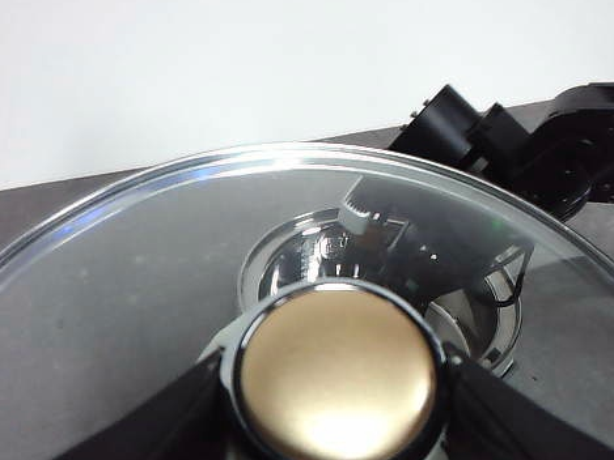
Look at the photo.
camera distance difference the spot at pixel (559, 137) vs the spot at pixel (109, 268) ... 150 millimetres
camera distance difference the spot at pixel (266, 8) vs the spot at pixel (494, 448) ... 702 millimetres
the round knob seen at (337, 375) camera distance ... 104 millimetres
direct distance the spot at pixel (436, 454)–the round knob seen at (337, 375) ... 30 millimetres
3D dist the spot at pixel (109, 268) to the spot at pixel (559, 137) ... 270 millimetres
